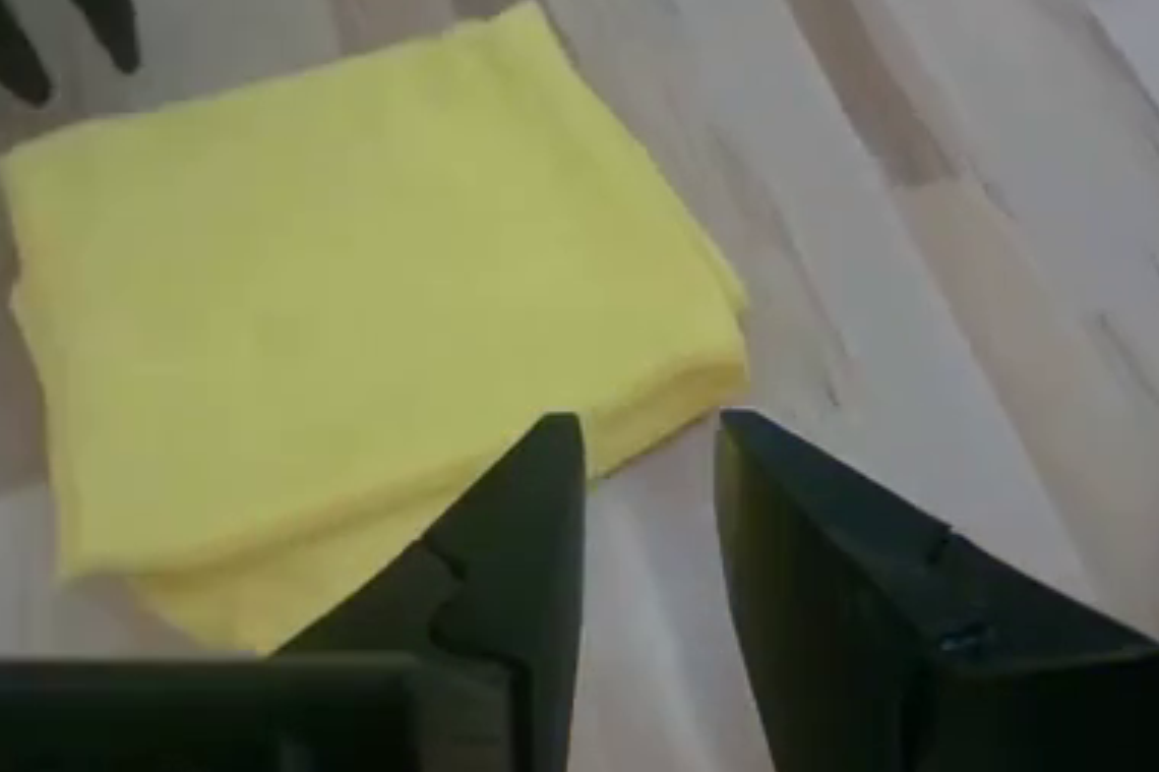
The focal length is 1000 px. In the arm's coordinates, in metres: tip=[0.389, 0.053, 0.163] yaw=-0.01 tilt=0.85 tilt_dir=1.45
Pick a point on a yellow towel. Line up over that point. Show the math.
Yellow towel: at (370, 257)
Where the gripper would land: (508, 656)
Error right in the image ≈ -0.046 m
Error up in the image ≈ 0.112 m
Image right, in the arm's axes = (cos(yaw), sin(yaw)) = (cos(-0.01), sin(-0.01)) = (1.000, -0.010)
Image up, in the arm's axes = (-sin(yaw), cos(yaw)) = (0.010, 1.000)
Move = error right × image right + error up × image up = -0.046 × (1.000, -0.010) + 0.112 × (0.010, 1.000) = (-0.045, 0.112) m
Target = tip + move = (0.389, 0.053) + (-0.045, 0.112) = (0.344, 0.165) m
Distance to move = √((-0.045)² + 0.112²) = 0.121 m
Lined up to begin with (within 0.02 m)? 0.121 ≥ 0.02, so no
